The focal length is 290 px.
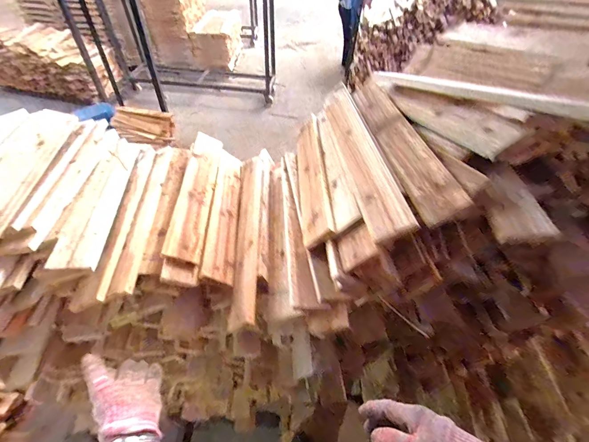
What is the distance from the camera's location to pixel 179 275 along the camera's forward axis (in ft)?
2.176

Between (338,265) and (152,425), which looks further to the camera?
(338,265)

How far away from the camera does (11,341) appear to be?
675mm

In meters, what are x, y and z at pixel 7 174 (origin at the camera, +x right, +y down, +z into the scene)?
(-0.659, -0.106, 0.675)

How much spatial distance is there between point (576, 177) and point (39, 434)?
2534mm

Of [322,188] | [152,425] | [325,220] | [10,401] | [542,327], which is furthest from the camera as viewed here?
[10,401]

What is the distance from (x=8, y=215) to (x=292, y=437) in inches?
48.36

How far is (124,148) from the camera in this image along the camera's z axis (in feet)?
3.065

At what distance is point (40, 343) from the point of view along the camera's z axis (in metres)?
0.723

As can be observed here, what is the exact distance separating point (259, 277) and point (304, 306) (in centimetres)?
12.9

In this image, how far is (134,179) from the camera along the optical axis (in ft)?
2.731

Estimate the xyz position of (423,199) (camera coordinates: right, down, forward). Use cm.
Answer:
(24.7, -4.0, 56.2)

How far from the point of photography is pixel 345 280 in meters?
0.582

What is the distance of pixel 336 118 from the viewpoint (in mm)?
810

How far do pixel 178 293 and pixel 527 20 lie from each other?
1045mm

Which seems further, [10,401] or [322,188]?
[10,401]

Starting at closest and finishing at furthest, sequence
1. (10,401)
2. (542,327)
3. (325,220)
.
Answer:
(325,220), (542,327), (10,401)

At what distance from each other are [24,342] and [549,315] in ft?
4.322

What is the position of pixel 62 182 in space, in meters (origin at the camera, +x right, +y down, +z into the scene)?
(-0.591, -0.098, 0.750)

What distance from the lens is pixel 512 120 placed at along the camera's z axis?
1.676 feet

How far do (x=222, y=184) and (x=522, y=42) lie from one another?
800 mm

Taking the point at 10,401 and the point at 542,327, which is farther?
the point at 10,401

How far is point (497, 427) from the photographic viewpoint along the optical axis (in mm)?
756
